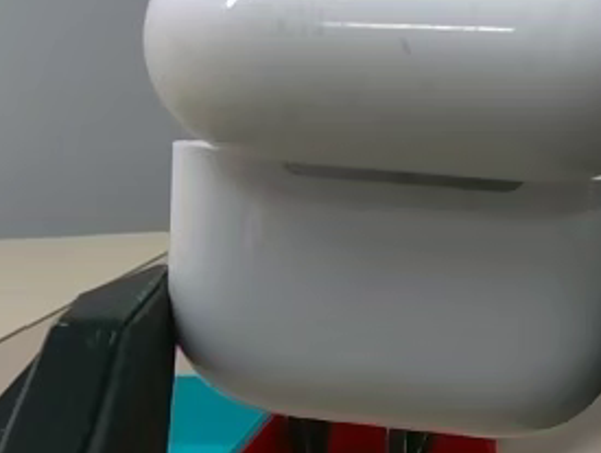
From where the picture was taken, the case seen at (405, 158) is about 81 millimeters away.
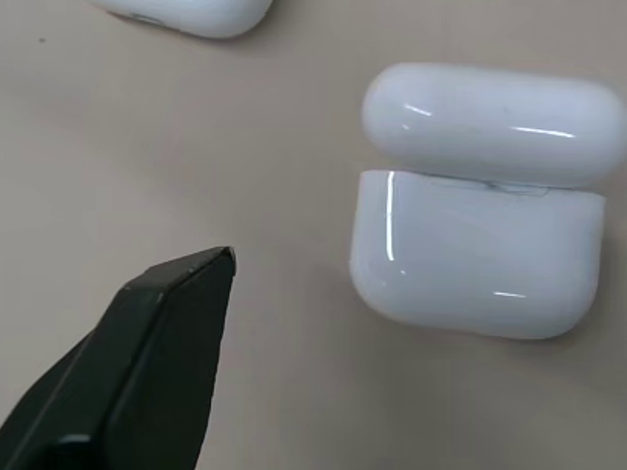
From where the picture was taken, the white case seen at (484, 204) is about 107 millimeters away.
